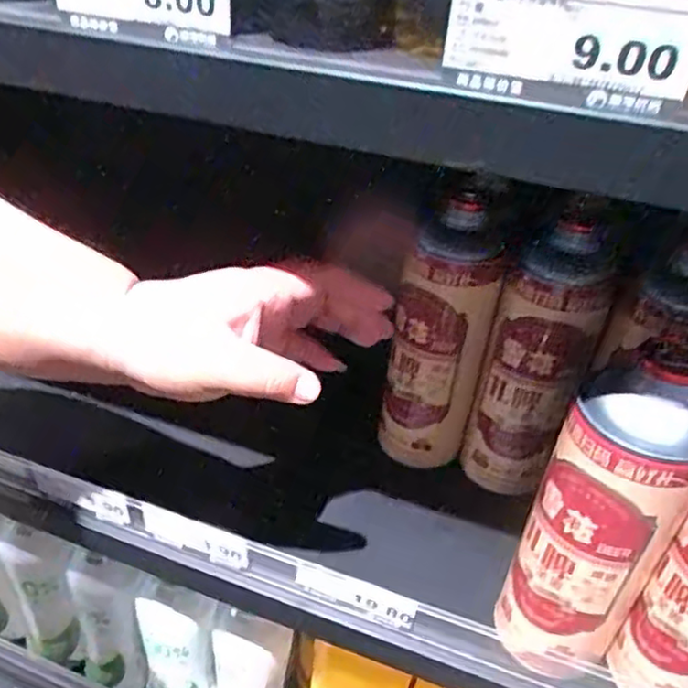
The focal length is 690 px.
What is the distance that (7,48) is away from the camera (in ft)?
1.146

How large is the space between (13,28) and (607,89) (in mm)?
276

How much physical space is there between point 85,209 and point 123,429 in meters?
0.316

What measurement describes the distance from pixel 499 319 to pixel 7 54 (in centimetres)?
36.4

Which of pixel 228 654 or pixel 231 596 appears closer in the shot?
pixel 231 596

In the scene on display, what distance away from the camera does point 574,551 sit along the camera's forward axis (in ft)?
1.337

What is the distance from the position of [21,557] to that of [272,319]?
482 millimetres

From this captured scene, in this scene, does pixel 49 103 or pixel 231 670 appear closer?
pixel 49 103

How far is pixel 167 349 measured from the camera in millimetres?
377

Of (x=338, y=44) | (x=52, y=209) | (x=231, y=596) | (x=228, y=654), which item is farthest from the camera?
(x=228, y=654)

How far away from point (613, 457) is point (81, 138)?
0.322 metres

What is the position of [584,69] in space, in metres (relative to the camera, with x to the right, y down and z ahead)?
(0.089, -0.102, 0.272)

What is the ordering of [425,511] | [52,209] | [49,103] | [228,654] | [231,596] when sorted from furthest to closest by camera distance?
[228,654] > [425,511] > [231,596] > [52,209] > [49,103]

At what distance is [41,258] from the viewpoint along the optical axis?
1.335 ft

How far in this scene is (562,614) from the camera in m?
0.435

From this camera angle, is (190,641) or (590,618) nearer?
(590,618)

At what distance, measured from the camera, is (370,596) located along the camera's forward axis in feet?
1.592

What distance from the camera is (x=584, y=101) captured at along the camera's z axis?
27.3cm

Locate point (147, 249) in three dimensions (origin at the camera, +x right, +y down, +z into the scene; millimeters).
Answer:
(-113, -54, 397)

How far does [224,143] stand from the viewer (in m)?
0.332

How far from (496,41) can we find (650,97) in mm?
61

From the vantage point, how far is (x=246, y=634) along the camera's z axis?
0.634 meters

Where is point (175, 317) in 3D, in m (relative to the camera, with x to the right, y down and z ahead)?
(-0.096, -0.015, 0.387)
